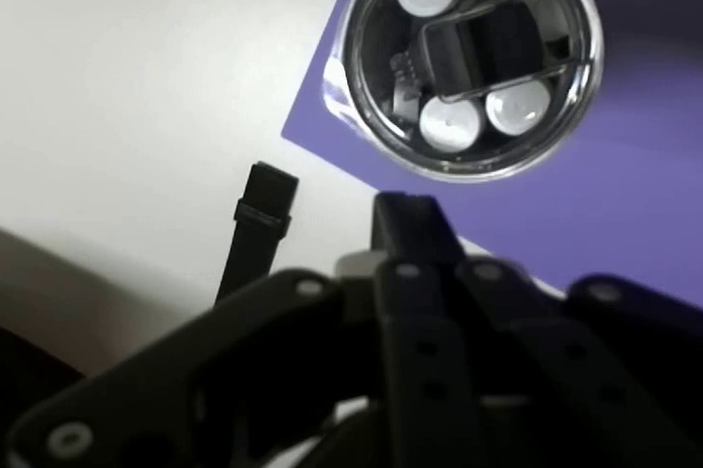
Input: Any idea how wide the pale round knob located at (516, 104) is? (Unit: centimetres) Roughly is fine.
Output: 2 cm
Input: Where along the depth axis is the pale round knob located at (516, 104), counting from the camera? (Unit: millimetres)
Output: 216 mm
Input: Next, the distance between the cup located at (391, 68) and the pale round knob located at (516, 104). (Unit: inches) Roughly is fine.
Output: 2 in
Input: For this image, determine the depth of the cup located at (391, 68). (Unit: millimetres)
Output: 247 mm
